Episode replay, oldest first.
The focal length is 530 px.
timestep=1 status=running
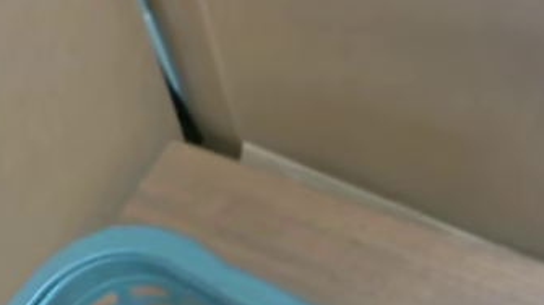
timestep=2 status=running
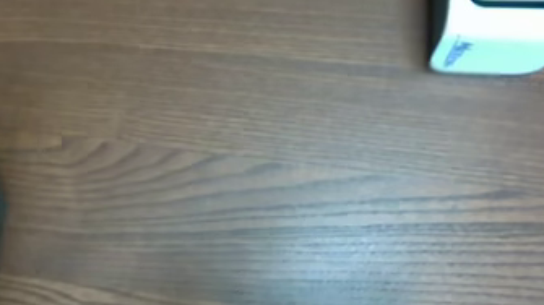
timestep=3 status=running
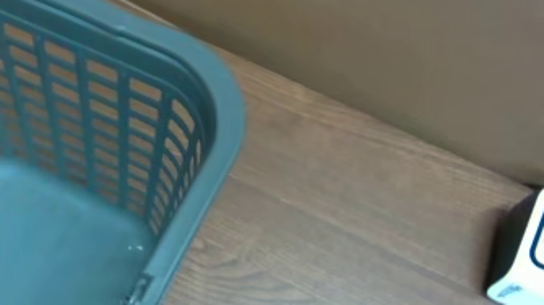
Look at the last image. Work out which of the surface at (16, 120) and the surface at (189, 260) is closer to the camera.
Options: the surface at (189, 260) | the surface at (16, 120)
the surface at (16, 120)

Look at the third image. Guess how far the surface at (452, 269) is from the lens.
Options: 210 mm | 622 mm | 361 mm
622 mm

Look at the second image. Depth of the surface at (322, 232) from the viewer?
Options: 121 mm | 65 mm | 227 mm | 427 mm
427 mm

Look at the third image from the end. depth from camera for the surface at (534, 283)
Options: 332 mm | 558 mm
558 mm

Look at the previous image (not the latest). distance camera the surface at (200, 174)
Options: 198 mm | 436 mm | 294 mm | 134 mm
436 mm

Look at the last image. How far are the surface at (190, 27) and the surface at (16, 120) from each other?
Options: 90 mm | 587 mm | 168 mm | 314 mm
314 mm

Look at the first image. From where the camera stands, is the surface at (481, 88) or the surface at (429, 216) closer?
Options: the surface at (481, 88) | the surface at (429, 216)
the surface at (481, 88)

